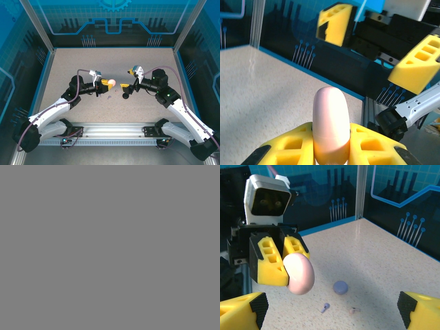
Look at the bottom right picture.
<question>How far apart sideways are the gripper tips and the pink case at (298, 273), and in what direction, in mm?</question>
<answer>left by 36 millimeters</answer>
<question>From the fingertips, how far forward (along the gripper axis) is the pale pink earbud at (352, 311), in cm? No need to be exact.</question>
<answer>21 centimeters</answer>
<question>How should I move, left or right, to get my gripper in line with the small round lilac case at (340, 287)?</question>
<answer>right</answer>
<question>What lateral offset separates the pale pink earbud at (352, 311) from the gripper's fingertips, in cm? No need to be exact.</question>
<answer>right by 6 centimeters</answer>
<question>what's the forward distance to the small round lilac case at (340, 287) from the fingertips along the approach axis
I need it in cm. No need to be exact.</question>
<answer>28 centimeters</answer>
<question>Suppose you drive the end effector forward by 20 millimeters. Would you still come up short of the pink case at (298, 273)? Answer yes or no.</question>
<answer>yes</answer>
